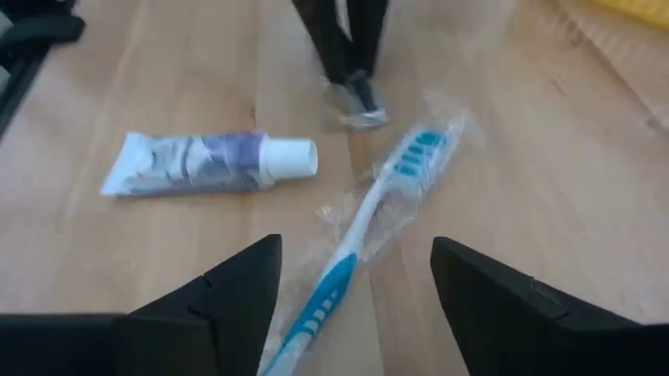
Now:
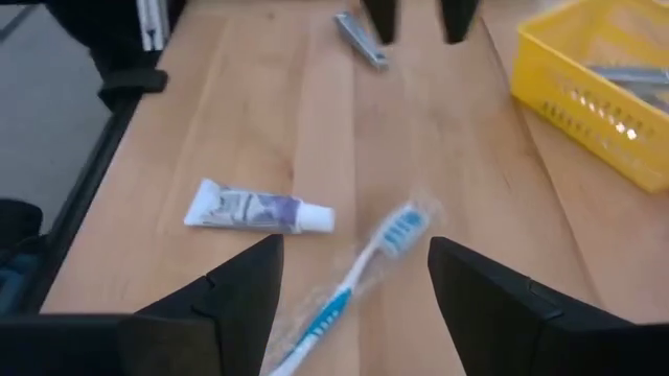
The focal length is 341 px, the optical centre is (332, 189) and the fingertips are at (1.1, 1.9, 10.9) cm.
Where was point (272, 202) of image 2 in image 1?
[221, 142]
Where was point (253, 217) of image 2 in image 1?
[197, 169]
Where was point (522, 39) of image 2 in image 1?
out of view
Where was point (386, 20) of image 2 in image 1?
out of view
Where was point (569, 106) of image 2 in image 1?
out of view
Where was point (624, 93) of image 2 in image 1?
out of view
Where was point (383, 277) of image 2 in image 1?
[401, 227]
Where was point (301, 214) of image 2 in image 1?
[267, 156]
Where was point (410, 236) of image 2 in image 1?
[435, 161]
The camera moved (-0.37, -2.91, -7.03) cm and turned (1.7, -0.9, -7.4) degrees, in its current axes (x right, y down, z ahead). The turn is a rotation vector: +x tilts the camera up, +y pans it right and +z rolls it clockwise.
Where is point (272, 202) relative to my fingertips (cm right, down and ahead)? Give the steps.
In image 1: (221, 142)
Lens distortion: small
Without the rotation = (221, 142) rotated by (-1.7, 0.9, 7.4) degrees = (234, 139)
Disparity in y = 139 - 202 = -63 px
Pixels from centre = 139 - 189 = -50 px
Depth = (focal length * move down - pixels from centre * move ahead) / disparity = (341 * (-2.91) - (-50) * (-7.03)) / (-63) = (-992.31 - 351.5) / (-63) = -1343.81 / (-63) = 21.3 cm
Right of the camera = (x - centre x) * depth / focal length = (272 - 332) * 21.3 / 341 = -3.7 cm
Down from the camera = (y - centre y) * depth / focal length = (202 - 189) * 21.3 / 341 = 0.8 cm
Offset = (right, down, depth) - fingertips = (-3.7, 0.8, 21.3) - (1.1, 1.9, 10.9) = (-4.8, -1.1, 10.4) cm
Is that point where the fingertips would close? no
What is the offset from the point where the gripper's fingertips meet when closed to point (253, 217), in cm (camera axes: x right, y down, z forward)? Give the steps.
In image 1: (197, 169)
Lens distortion: small
Without the rotation = (197, 169) rotated by (-1.7, 0.9, 7.4) degrees = (206, 162)
Disparity in y = 162 - 217 = -55 px
Pixels from centre = 162 - 189 = -27 px
Depth = (focal length * move down - pixels from centre * move ahead) / disparity = (341 * (-2.91) - (-27) * (-7.03)) / (-55) = (-992.31 - 189.81) / (-55) = -1182.12 / (-55) = 21.5 cm
Right of the camera = (x - centre x) * depth / focal length = (253 - 332) * 21.5 / 341 = -5.0 cm
Down from the camera = (y - centre y) * depth / focal length = (217 - 189) * 21.5 / 341 = 1.8 cm
Offset = (right, down, depth) - fingertips = (-5.0, 1.8, 21.5) - (1.1, 1.9, 10.9) = (-6.1, -0.1, 10.6) cm
Is that point where the fingertips would close? no
